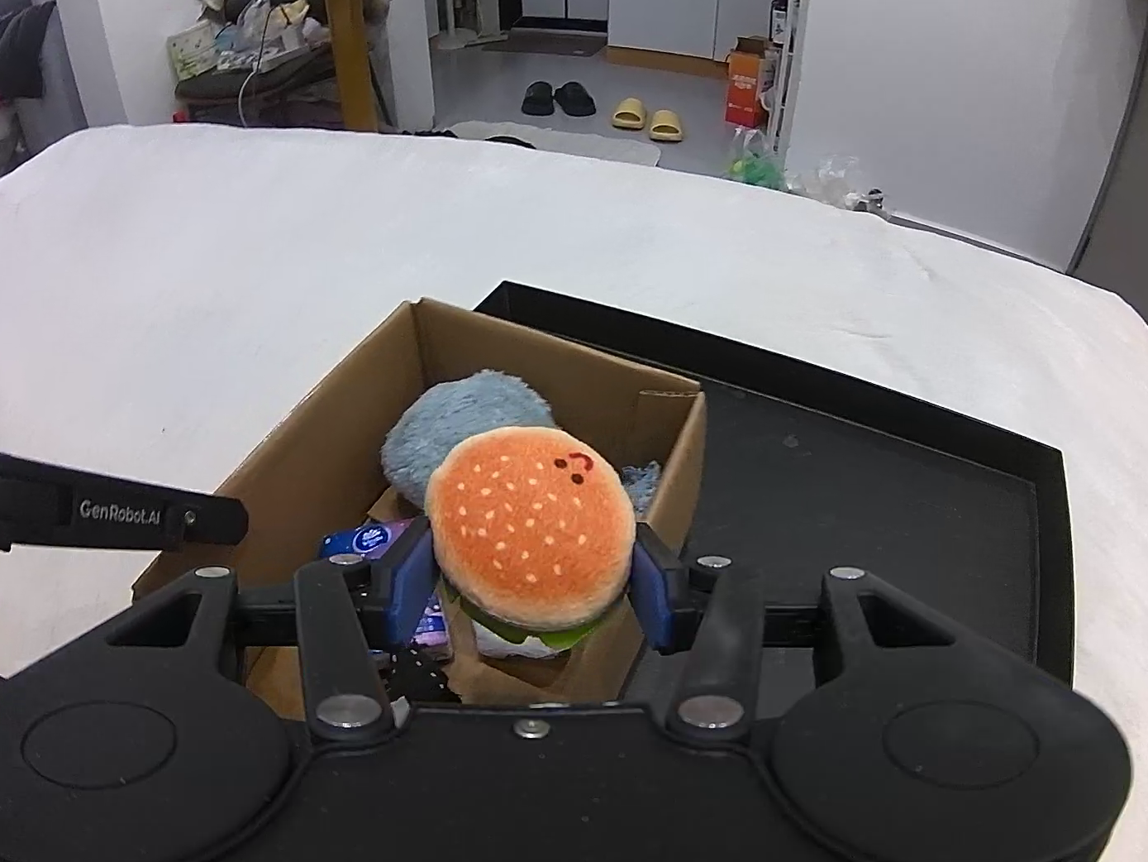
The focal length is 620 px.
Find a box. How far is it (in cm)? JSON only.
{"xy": [310, 480], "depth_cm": 25.8}
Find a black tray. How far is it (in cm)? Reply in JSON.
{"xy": [825, 468], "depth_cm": 33.3}
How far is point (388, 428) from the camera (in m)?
0.304
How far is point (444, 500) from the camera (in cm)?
12.3
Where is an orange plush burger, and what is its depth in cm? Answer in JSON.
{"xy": [531, 513], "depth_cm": 11.8}
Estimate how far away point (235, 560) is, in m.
0.223
